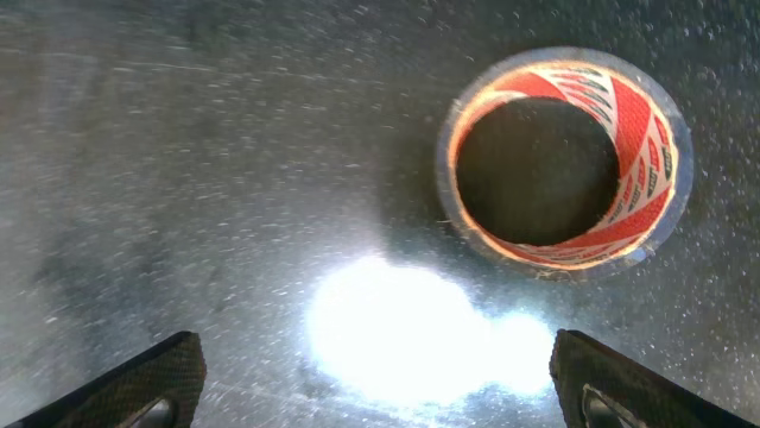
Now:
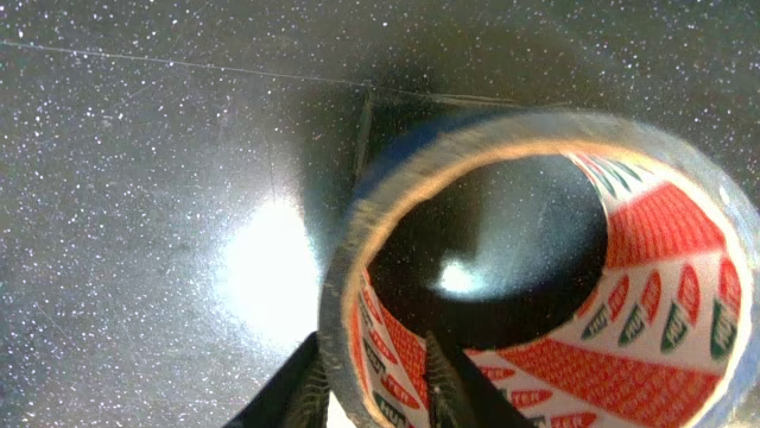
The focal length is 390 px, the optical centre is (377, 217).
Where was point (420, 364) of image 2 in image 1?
on the gripper
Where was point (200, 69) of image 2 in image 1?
[378, 87]
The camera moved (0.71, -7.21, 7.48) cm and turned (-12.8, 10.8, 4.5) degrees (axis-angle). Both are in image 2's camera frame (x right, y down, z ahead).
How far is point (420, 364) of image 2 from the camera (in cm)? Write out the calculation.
In image 1: it moves with the camera, so can't triangulate
Depth ≈ 7.9 cm
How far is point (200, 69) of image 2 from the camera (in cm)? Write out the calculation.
In image 1: (378, 87)
Lens distortion: small
With the camera's turn undone = (378, 87) rotated by (12.8, -10.8, -4.5) degrees = (284, -20)
Parallax in y = -20 - 69 = -89 px
Pixels from centre = -20 - 217 = -237 px
Depth = (focal length · move down - pixels from centre · move ahead) / parallax = (390 · (-7.21) - (-237) · 7.48) / (-89) = (-2811.9 - (-1772.76)) / (-89) = -1039.14 / (-89) = 11.7 cm
